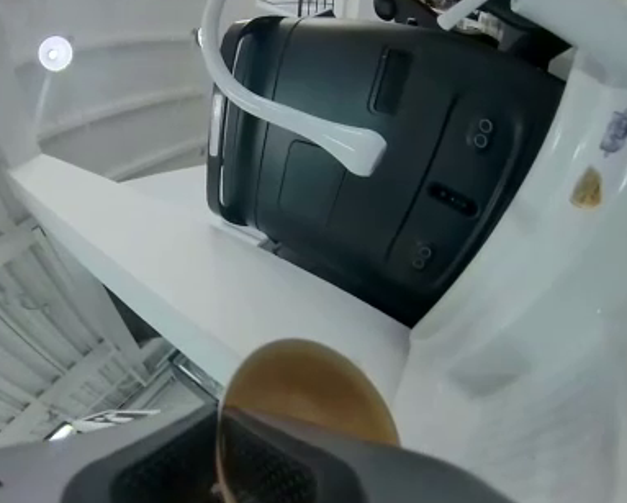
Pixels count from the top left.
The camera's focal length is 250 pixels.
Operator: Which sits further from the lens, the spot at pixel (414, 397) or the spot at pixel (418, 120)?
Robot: the spot at pixel (418, 120)
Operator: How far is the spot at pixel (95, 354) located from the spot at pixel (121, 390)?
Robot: 44.2 inches
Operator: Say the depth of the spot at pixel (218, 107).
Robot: 17.6 inches
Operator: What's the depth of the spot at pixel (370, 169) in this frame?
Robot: 6.5 inches
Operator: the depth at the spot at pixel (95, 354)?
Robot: 74.3 inches
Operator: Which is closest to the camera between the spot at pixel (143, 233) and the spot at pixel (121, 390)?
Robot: the spot at pixel (143, 233)
